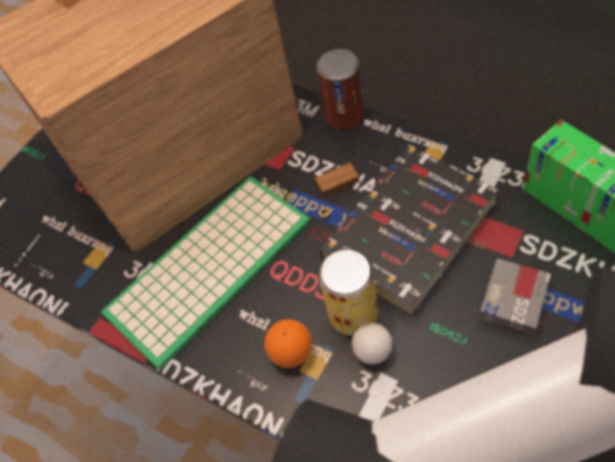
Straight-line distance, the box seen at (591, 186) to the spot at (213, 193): 54.9 centimetres.
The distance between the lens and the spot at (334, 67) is 100.0 centimetres.
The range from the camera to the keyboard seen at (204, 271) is 96.2 centimetres.
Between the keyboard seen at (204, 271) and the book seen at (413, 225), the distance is 30.5 centimetres.
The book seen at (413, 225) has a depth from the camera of 93.5 centimetres.
